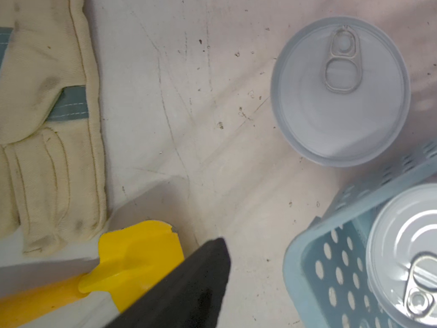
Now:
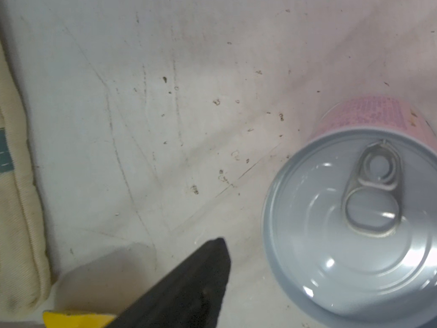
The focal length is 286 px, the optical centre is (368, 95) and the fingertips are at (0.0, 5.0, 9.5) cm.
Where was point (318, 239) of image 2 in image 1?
[310, 102]
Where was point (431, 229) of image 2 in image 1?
[382, 86]
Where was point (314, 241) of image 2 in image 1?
[307, 104]
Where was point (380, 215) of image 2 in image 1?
[348, 79]
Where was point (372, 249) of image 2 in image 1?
[344, 105]
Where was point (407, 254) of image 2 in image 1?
[367, 106]
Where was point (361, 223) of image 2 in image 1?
[335, 86]
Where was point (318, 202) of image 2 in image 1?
[307, 75]
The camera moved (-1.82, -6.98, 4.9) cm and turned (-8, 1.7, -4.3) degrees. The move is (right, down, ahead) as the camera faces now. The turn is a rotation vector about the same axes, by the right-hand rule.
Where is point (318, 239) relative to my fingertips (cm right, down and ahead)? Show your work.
Same point in image 1: (310, 102)
Lens distortion: small
Without the rotation = (310, 102) rotated by (8, -1.7, 4.3) degrees = (302, 57)
Parallax in y = 57 - 239 = -182 px
Pixels from centre = 57 - 95 = -38 px
Depth = (focal length * move down - pixels from centre * move ahead) / parallax = (286 * (-6.98) - (-38) * 4.9) / (-182) = (-1996.28 - (-186.2)) / (-182) = -1810.08 / (-182) = 9.9 cm
Right of the camera: about -1.7 cm
Down from the camera: about 4.7 cm
Offset = (right, down, depth) - fingertips = (-1.7, 4.7, 9.9) - (0.0, 5.0, 9.5) = (-1.7, -0.3, 0.4) cm
Between the fingers? maybe
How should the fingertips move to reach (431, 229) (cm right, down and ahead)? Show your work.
Same point in image 1: (382, 86)
Lens distortion: small
Without the rotation = (382, 86) rotated by (8, -1.7, 4.3) degrees = (376, 46)
Parallax in y = 46 - 229 = -183 px
Pixels from centre = 46 - 95 = -49 px
Depth = (focal length * move down - pixels from centre * move ahead) / parallax = (286 * (-6.98) - (-49) * 4.9) / (-183) = (-1996.28 - (-240.1)) / (-183) = -1756.18 / (-183) = 9.6 cm
Right of the camera: about 2.1 cm
Down from the camera: about 4.2 cm
Offset = (right, down, depth) - fingertips = (2.1, 4.2, 9.6) - (0.0, 5.0, 9.5) = (2.1, -0.8, 0.1) cm
Between the fingers? maybe
